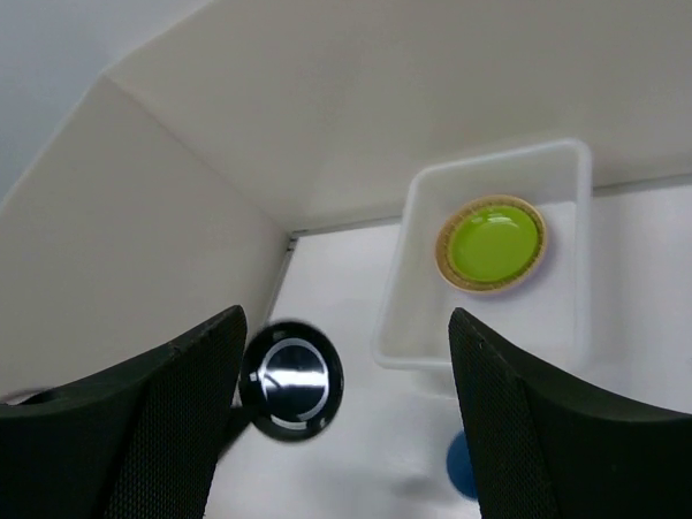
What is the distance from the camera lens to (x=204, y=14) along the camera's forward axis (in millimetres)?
681

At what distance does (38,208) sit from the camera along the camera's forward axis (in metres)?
0.77

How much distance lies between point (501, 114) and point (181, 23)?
520mm

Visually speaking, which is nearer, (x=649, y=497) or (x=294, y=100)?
(x=649, y=497)

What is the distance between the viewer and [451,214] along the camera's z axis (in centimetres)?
87.5

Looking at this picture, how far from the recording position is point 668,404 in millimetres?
551

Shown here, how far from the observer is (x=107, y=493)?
0.07 meters

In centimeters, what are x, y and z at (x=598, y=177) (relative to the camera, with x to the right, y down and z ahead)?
(43.1, -14.0, 75.0)

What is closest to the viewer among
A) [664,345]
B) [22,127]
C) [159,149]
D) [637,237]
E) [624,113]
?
[664,345]

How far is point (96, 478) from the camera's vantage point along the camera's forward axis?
0.225 ft

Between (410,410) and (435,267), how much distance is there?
260 millimetres

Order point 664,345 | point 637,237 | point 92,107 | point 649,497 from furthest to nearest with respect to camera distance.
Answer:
1. point 92,107
2. point 637,237
3. point 664,345
4. point 649,497

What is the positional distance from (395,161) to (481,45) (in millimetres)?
290

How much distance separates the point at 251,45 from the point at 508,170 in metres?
0.47

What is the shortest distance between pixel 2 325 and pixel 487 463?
2.738ft

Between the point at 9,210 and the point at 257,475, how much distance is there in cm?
62.2

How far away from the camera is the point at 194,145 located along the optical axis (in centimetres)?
98.3

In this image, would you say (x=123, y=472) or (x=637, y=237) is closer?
(x=123, y=472)

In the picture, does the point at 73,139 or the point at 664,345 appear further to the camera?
the point at 73,139

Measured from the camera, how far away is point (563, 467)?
6.3 cm

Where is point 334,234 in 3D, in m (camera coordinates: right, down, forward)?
(-0.027, -0.061, 1.100)

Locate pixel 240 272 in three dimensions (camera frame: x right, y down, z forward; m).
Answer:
(-0.252, 0.030, 1.091)

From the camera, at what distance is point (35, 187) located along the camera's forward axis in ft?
2.50
